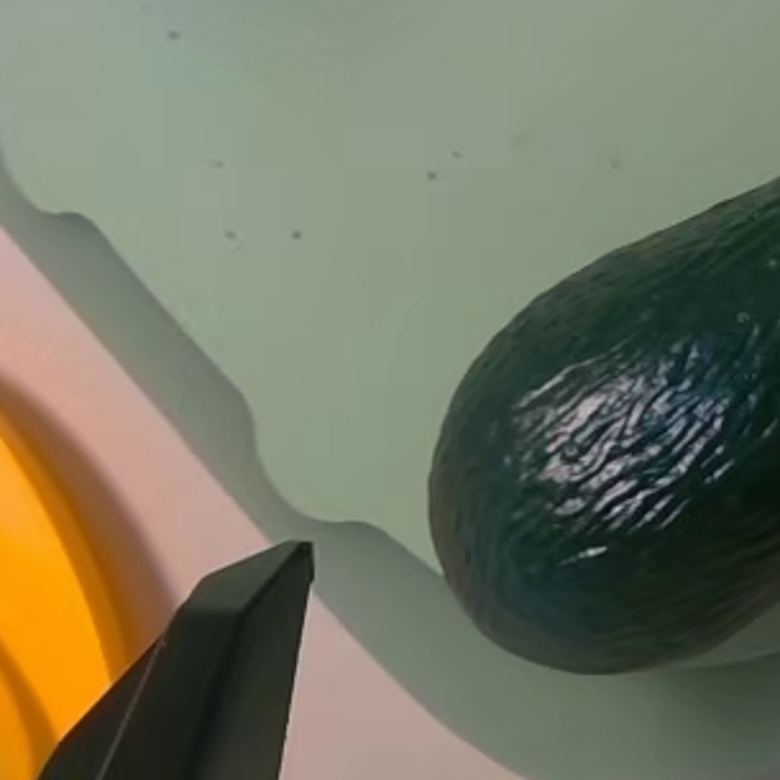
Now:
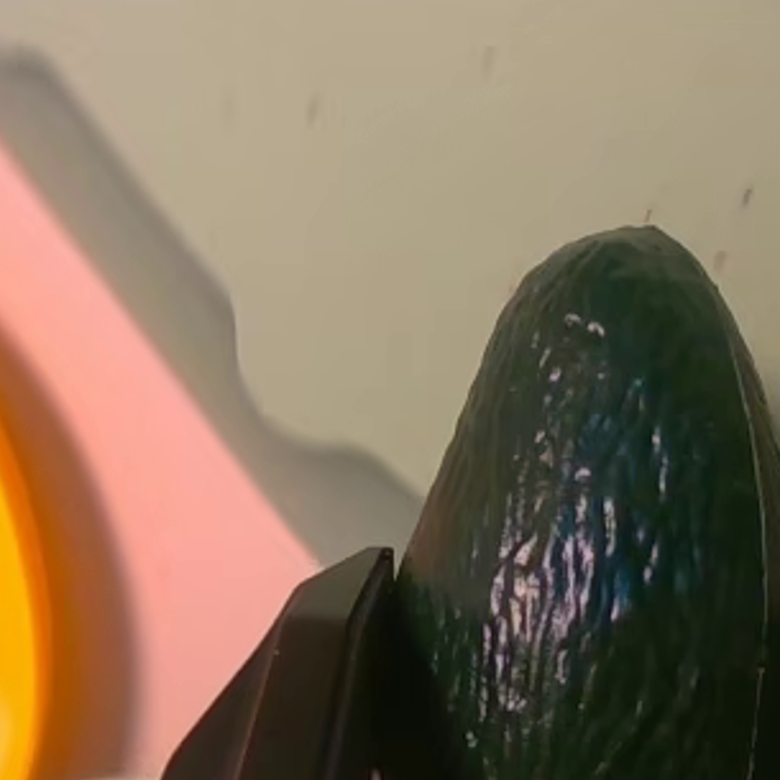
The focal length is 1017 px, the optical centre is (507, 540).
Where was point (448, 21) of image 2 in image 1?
[397, 145]
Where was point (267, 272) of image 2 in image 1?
[276, 374]
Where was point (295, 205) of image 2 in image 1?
[292, 314]
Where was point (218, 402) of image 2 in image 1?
[250, 489]
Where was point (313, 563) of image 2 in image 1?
[343, 625]
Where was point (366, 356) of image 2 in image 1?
[365, 440]
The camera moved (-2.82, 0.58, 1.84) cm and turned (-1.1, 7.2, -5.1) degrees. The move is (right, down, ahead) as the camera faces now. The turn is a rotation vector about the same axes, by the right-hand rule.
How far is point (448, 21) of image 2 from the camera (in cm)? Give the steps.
Match in image 1: (397, 145)
Lens distortion: small
With the camera's turn undone = (397, 145) rotated by (1.1, -7.2, 5.1) degrees = (302, 100)
Disparity in x = 302 - 448 = -146 px
Pixels from centre = 302 - 507 = -205 px
Depth = (focal length * move right - pixels from centre * move ahead) / disparity = (1017 * (-2.82) - (-205) * 1.84) / (-146) = (-2867.94 - (-377.2)) / (-146) = -2490.74 / (-146) = 17.1 cm
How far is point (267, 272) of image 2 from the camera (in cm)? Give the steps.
Match in image 1: (276, 374)
Lens distortion: small
With the camera's turn undone = (276, 374) rotated by (1.1, -7.2, 5.1) degrees = (153, 321)
Disparity in x = 153 - 267 = -114 px
Pixels from centre = 153 - 507 = -354 px
Depth = (focal length * move right - pixels from centre * move ahead) / disparity = (1017 * (-2.82) - (-354) * 1.84) / (-114) = (-2867.94 - (-651.36)) / (-114) = -2216.58 / (-114) = 19.4 cm
